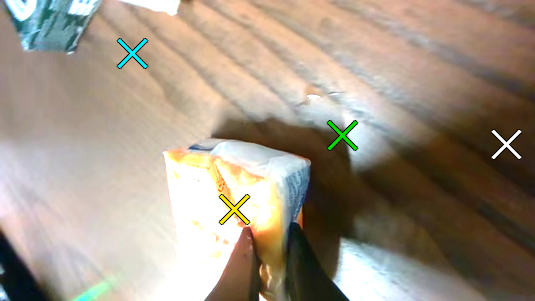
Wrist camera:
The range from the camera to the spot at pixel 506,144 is 0.065 m.
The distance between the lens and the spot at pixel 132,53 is 0.135 m.
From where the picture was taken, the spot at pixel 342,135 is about 0.087 m away.
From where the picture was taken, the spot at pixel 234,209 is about 0.095 m away.
